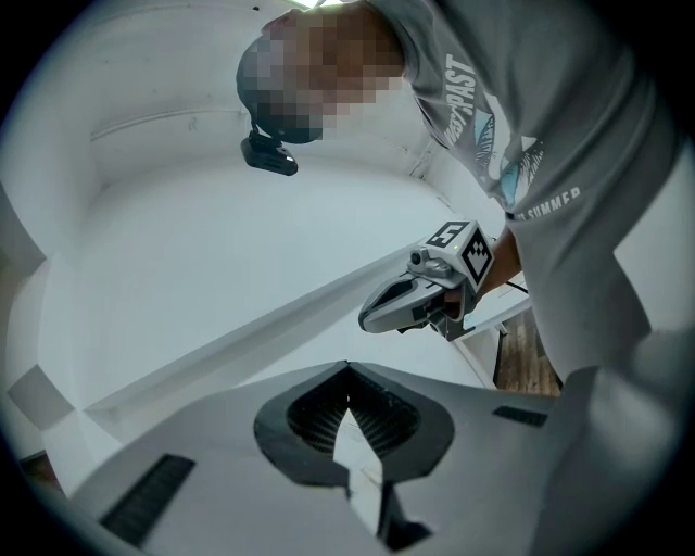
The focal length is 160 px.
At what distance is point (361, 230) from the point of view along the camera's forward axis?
109.9cm

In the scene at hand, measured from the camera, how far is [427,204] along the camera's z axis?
7.853ft

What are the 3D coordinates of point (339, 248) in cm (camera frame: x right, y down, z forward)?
(-5.1, -17.3, 90.4)

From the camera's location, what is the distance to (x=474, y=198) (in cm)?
302.9

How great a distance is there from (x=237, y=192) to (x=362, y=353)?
47.83 inches

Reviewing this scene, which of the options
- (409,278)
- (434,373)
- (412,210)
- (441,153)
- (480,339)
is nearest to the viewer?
(409,278)

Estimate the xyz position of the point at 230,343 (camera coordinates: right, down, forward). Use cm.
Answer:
(-47.5, 26.2, 55.4)

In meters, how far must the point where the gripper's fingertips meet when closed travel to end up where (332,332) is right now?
0.720

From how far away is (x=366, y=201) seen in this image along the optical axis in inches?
56.71

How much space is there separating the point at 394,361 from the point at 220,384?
0.810 m

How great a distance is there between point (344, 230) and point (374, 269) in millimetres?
359

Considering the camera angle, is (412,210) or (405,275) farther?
(412,210)

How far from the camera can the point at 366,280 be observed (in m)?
1.088

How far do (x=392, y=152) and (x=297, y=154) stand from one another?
5.954 feet

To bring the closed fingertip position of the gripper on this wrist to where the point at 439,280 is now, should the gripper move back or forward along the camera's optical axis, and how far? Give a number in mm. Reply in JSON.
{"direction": "forward", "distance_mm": 78}

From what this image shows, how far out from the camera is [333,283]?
2.665 feet

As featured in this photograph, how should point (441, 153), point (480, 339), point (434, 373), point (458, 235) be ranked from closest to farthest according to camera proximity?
point (458, 235)
point (434, 373)
point (480, 339)
point (441, 153)

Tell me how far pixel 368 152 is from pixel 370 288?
236.7cm

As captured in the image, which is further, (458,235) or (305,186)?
(305,186)

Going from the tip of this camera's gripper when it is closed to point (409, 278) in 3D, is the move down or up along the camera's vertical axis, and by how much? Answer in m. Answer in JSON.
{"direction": "up", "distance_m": 0.054}

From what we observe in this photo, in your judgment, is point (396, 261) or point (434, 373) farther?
point (396, 261)

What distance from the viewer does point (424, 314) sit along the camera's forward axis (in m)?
0.188

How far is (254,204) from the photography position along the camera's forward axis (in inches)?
33.50

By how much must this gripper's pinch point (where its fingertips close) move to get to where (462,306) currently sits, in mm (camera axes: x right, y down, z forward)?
(135, -18, 71)

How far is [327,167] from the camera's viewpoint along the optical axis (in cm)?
163.8

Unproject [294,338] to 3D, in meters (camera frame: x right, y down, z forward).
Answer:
(-0.245, 0.271, 0.704)

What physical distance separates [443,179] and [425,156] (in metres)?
0.752
